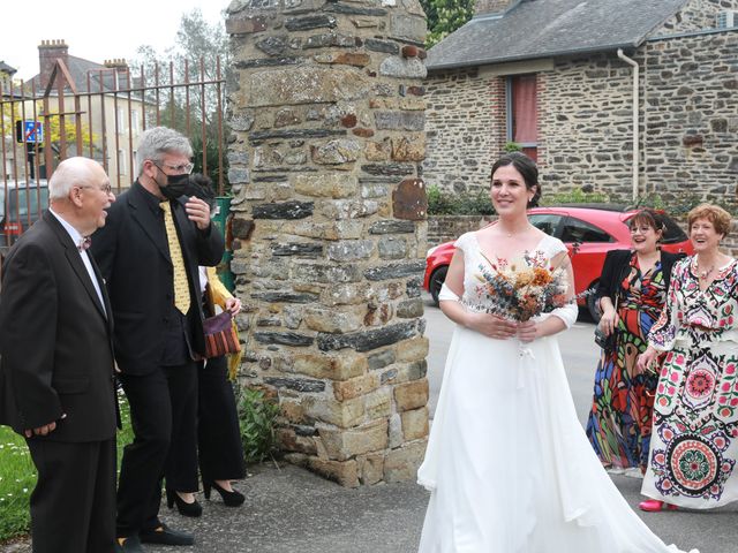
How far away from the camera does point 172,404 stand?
18.3 ft

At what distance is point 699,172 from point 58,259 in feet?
66.0

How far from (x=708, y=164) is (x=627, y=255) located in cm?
1600

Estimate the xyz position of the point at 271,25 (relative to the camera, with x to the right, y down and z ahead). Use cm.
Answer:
(-65, -166, 673)

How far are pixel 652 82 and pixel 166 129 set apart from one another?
1933cm

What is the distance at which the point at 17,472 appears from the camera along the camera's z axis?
6.40 meters

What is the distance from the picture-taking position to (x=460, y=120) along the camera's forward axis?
2619cm

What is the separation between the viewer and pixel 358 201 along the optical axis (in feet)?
21.8

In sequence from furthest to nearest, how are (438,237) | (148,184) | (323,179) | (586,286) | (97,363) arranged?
(438,237) → (586,286) → (323,179) → (148,184) → (97,363)

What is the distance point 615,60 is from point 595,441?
17.4 metres

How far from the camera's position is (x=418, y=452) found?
282 inches

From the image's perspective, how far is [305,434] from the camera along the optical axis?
6.77 meters

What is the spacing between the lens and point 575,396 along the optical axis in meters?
10.3

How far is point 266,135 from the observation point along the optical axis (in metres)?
6.82

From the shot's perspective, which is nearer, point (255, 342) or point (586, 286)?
point (255, 342)

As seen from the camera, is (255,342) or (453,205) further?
(453,205)

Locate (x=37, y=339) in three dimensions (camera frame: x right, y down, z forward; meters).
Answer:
(-1.39, 0.26, 4.27)

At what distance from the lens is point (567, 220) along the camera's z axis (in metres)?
15.6

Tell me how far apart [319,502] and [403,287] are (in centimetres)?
159

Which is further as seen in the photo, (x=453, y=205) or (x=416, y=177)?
(x=453, y=205)

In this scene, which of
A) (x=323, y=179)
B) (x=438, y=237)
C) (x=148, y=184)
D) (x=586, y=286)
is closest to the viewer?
(x=148, y=184)

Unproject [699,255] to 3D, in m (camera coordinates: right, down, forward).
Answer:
(2.20, -0.14, 6.77)

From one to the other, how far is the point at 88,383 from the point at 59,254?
0.58 meters
